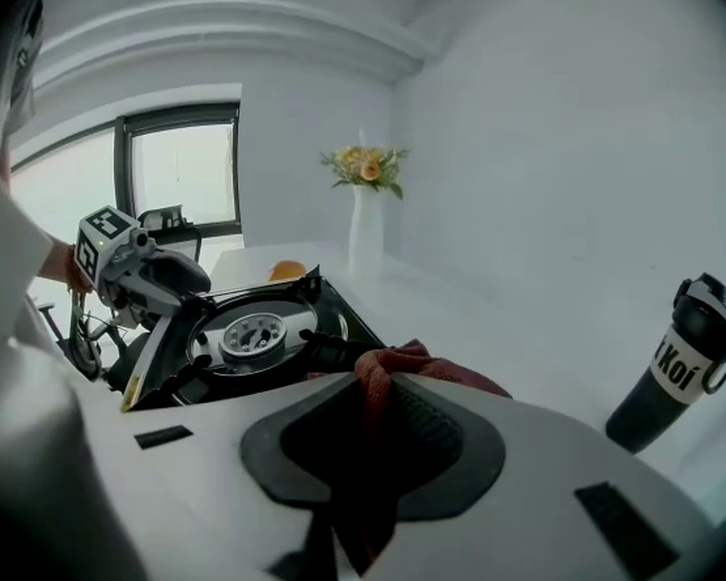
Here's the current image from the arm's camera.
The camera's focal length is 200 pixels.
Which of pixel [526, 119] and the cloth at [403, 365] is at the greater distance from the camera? pixel [526, 119]
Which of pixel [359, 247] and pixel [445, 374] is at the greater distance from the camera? pixel [359, 247]
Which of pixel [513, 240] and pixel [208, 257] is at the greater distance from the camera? pixel [208, 257]
